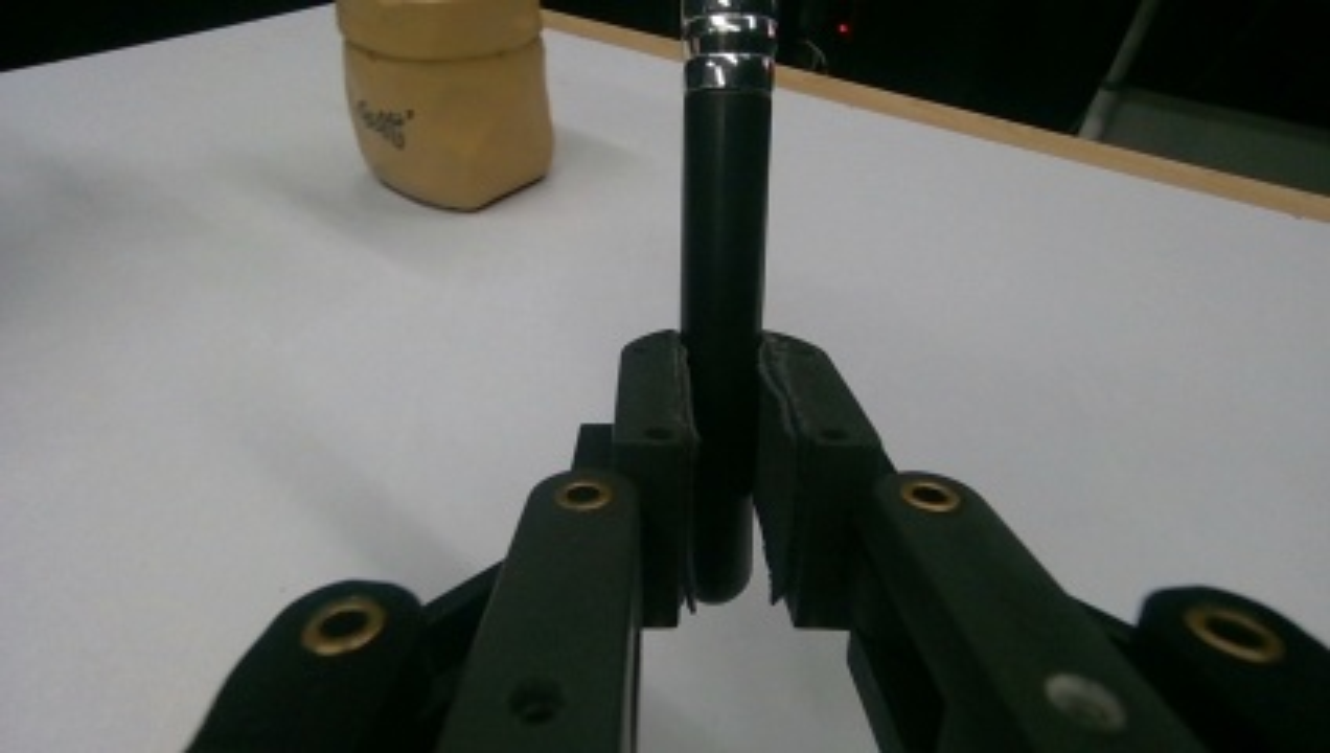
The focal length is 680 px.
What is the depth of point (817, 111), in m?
0.37
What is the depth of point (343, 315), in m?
0.22
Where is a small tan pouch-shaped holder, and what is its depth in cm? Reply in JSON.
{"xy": [446, 54], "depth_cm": 23.5}
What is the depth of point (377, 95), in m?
0.25
